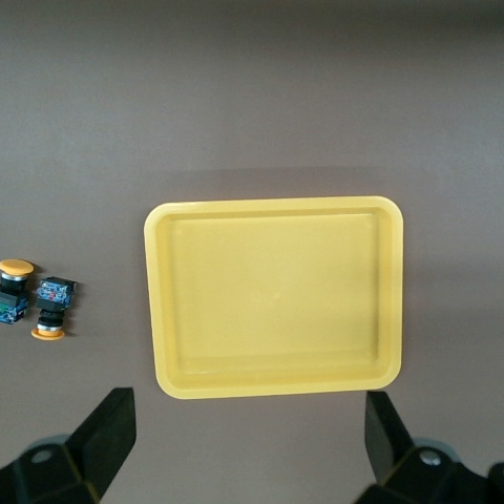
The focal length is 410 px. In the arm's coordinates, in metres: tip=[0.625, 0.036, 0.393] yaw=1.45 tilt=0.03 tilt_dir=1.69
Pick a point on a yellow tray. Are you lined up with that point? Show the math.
Yellow tray: pixel (275, 294)
Spot straight below the gripper: (262, 266)
Offset right in the picture ≈ 0.018 m
Offset up in the picture ≈ -0.040 m
Picture right, in the arm's axes = (cos(yaw), sin(yaw)) = (cos(1.45), sin(1.45)) = (0.121, 0.993)
Picture up, in the arm's axes = (-sin(yaw), cos(yaw)) = (-0.993, 0.121)
Move = offset right × picture right + offset up × picture up = 0.018 × (0.121, 0.993) + (-0.040) × (-0.993, 0.121) = (0.042, 0.013) m
New position = tip + move = (0.625, 0.036) + (0.042, 0.013) = (0.667, 0.049) m
Length of the move = √(0.042² + 0.013²) = 0.044 m
Lined up (within 0.02 m)? 0.044 ≥ 0.02, so no
